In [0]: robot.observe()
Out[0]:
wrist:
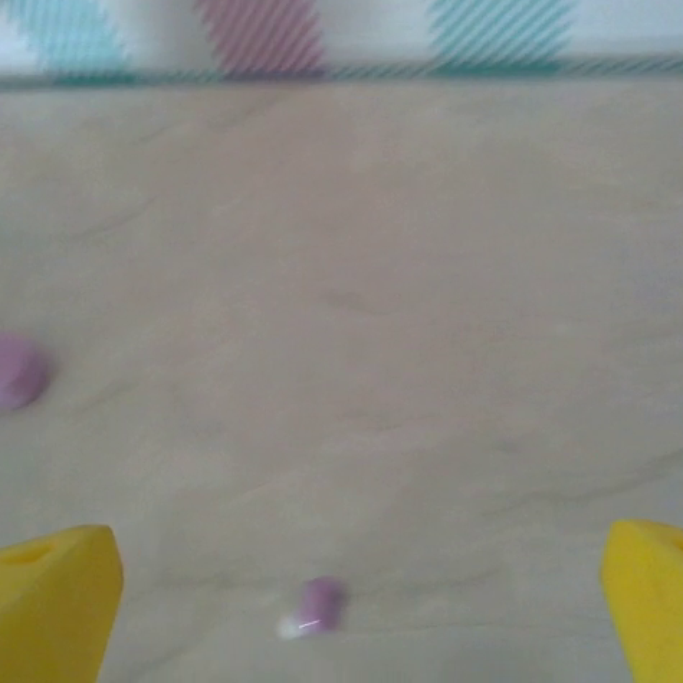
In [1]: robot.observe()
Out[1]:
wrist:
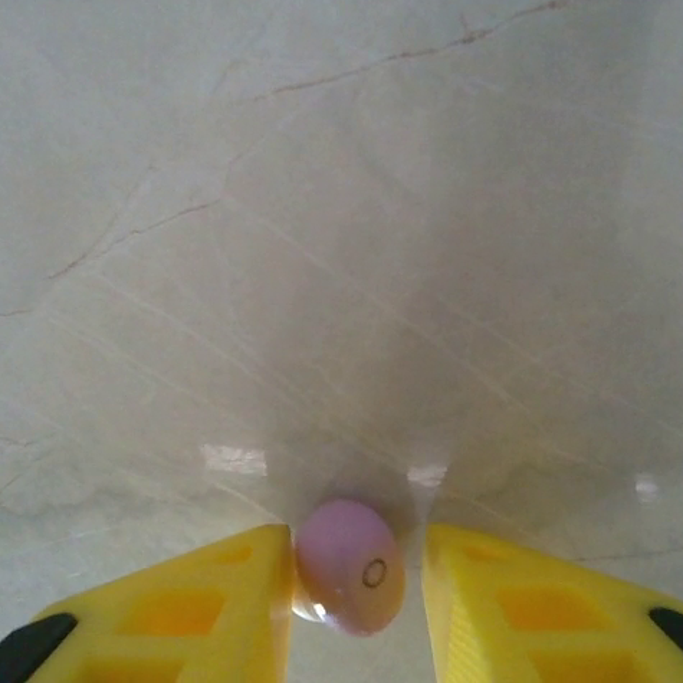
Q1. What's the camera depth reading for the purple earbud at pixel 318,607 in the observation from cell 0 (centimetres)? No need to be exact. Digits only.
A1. 23

